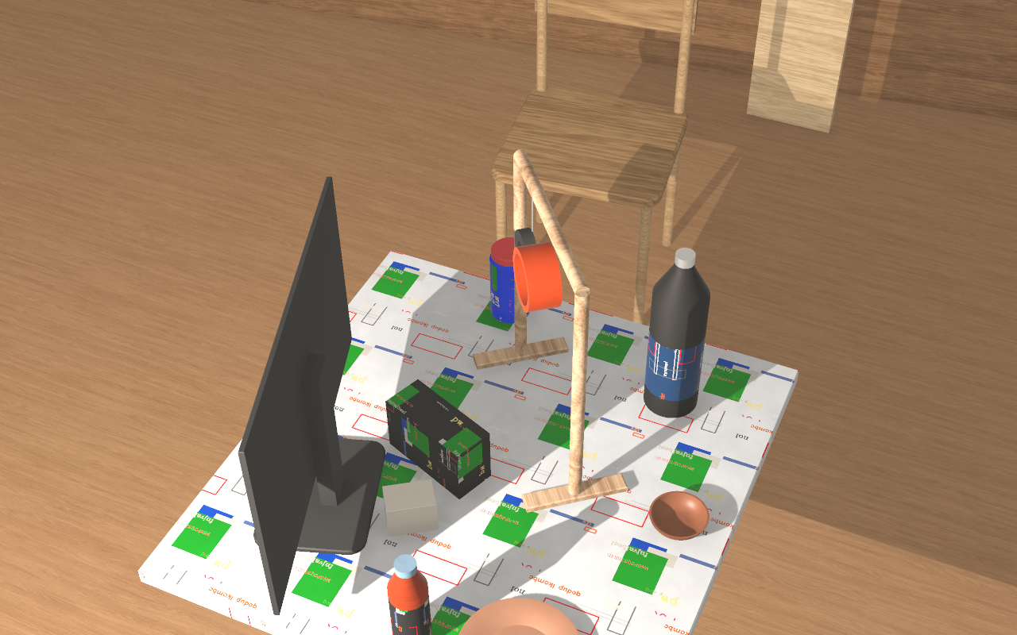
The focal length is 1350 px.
Q1. Please tell me the depth of the bottle @ [676, 338] as seen from the camera.
A1. 2.1m or so.

Q2. Looking at this photo, what's the depth of the box @ [410, 507]?
A2. Somewhere near 2.0m.

Q3. Judge whether the point at [970, 326] lies more than 7m away from the camera.
A3. no

Q4. Check whether the distance from the camera to the point at [262, 457] is below 3m.
A4. yes

Q5. What's the z-distance of the point at [642, 23] from the camera?
A5. 3.5m or so.

Q6. Which has more distance from the camera: the point at [413, 252] or the point at [645, 391]?
A6. Probably the point at [413, 252].

Q7. how far apart the box @ [410, 507] and the bottle @ [676, 338]
A7. I get 0.5m.

Q8. What is the distance between the camera and the point at [751, 336]?
A8. I'd say 3.6m.

